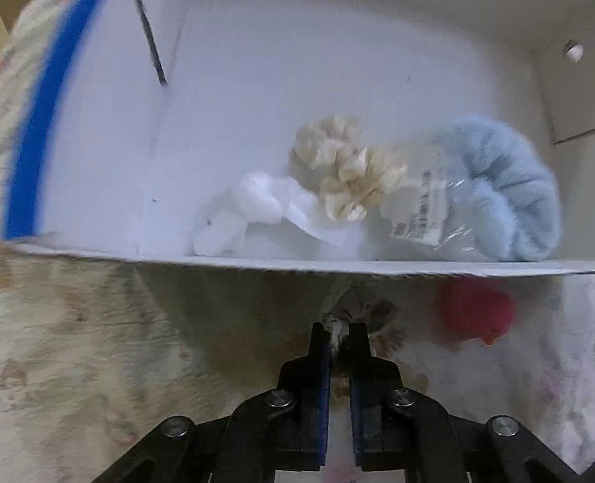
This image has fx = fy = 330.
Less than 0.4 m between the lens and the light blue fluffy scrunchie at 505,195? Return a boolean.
True
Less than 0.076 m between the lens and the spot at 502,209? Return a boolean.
False
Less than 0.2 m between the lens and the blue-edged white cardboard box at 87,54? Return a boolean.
True
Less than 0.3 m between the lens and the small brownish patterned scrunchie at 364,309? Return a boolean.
True
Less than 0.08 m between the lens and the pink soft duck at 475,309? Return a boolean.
False
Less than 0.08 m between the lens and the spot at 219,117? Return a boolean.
False
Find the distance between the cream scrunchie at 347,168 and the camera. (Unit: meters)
0.168 m
